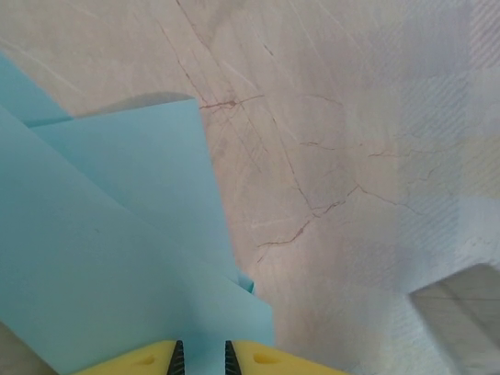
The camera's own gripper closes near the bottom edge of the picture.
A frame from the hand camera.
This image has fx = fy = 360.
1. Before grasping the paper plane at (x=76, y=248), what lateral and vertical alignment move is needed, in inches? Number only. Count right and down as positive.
-1.0, -1.4
